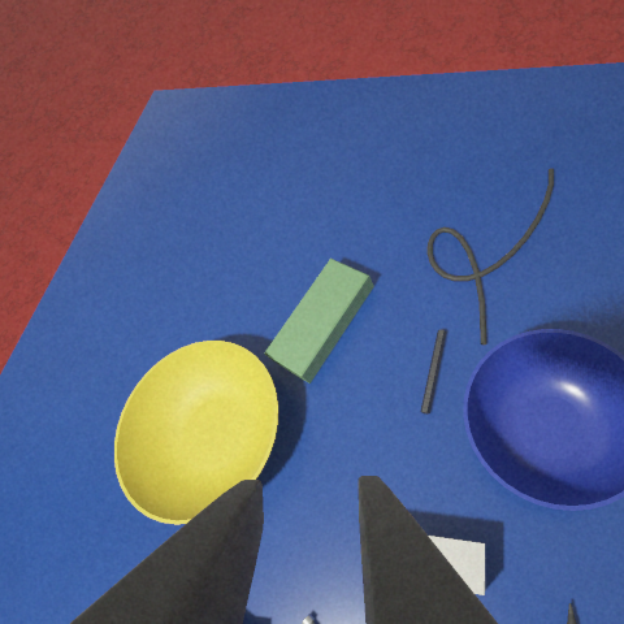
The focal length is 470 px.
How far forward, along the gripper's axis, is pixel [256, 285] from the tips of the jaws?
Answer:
About 39.5 cm.
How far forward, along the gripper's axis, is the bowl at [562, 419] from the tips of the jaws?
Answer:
About 23.3 cm.
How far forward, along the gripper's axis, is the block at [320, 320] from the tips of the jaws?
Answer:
About 31.9 cm.
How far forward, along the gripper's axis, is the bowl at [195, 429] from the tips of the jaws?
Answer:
About 32.2 cm.
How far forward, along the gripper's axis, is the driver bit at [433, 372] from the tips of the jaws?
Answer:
About 27.9 cm.
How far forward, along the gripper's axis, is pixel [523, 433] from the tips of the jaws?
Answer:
About 23.6 cm.
